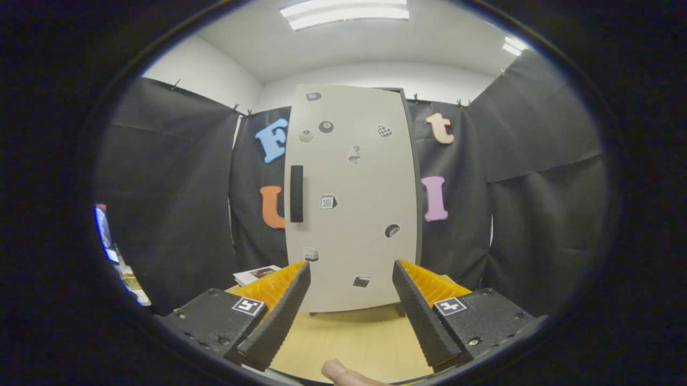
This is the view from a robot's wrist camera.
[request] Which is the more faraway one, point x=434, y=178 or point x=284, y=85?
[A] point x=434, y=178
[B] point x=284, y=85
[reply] B
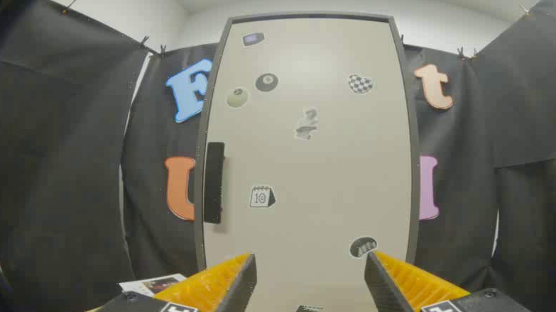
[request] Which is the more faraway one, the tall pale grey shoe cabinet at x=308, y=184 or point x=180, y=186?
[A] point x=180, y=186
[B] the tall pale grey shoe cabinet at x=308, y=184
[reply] A
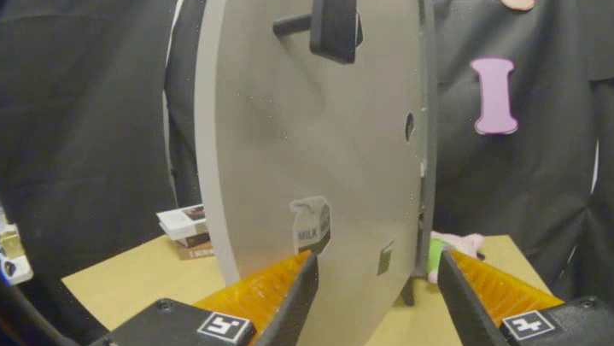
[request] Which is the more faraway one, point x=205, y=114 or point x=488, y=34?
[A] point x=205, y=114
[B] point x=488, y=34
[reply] B
